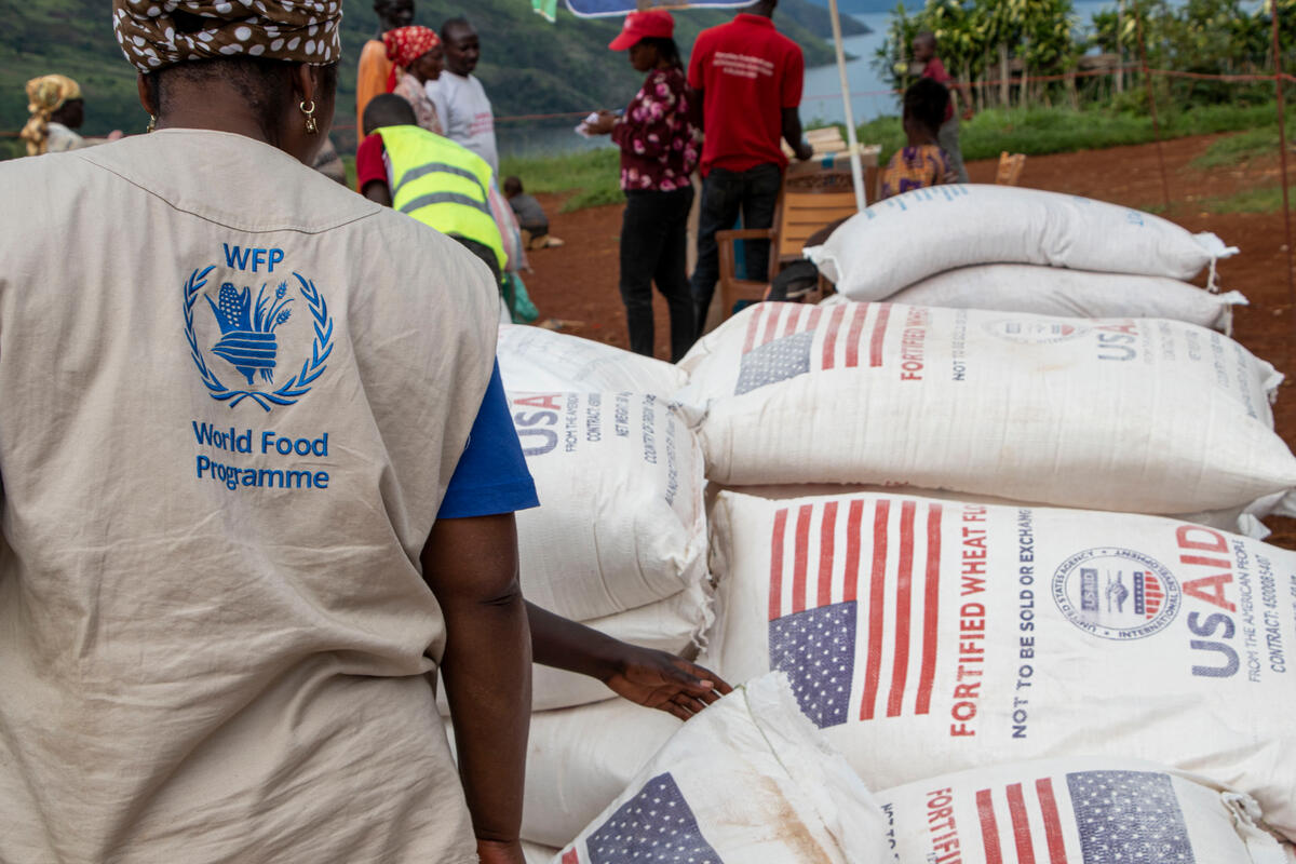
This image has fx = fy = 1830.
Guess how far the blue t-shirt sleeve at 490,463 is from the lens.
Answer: I'd estimate 260.8 cm.
